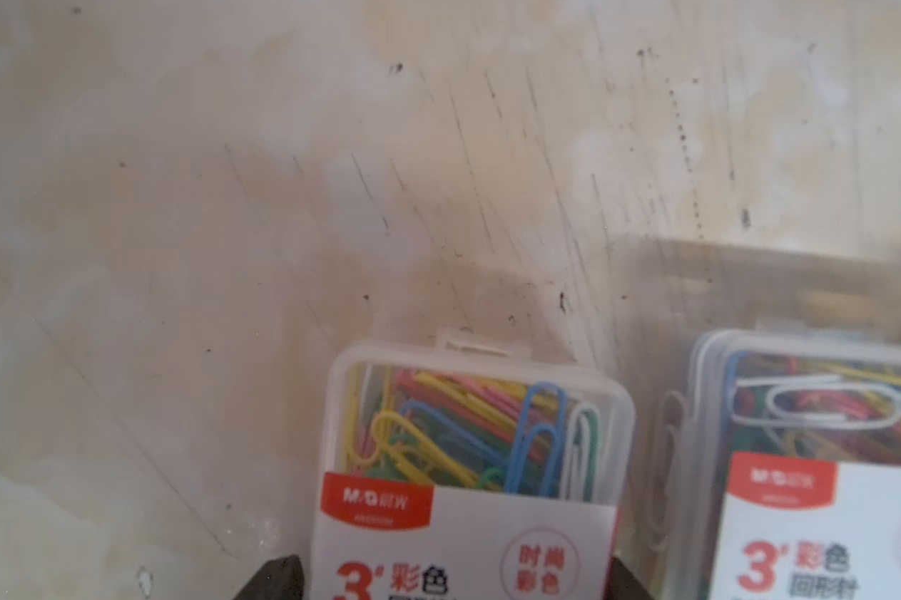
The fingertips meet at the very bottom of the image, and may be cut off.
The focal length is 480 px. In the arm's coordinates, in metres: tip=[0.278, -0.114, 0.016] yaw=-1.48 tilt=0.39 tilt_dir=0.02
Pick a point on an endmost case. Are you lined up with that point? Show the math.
Endmost case: at (467, 499)
Spot straight below the gripper: (434, 589)
Gap right in the picture: about 0.004 m
Gap up in the picture: about 0.027 m
Picture right, in the arm's axes = (cos(yaw), sin(yaw)) = (cos(-1.48), sin(-1.48)) = (0.091, -0.996)
Picture up, in the arm's axes = (-sin(yaw), cos(yaw)) = (0.996, 0.091)
Move = gap right * picture right + gap up * picture up = 0.004 * (0.091, -0.996) + 0.027 * (0.996, 0.091) = (0.027, -0.002) m
Target = tip + move = (0.278, -0.114) + (0.027, -0.002) = (0.305, -0.116) m
Distance to move = sqrt(0.027^2 + (-0.002)^2) = 0.027 m
Lined up (within 0.02 m)? 0.027 >= 0.02, so no
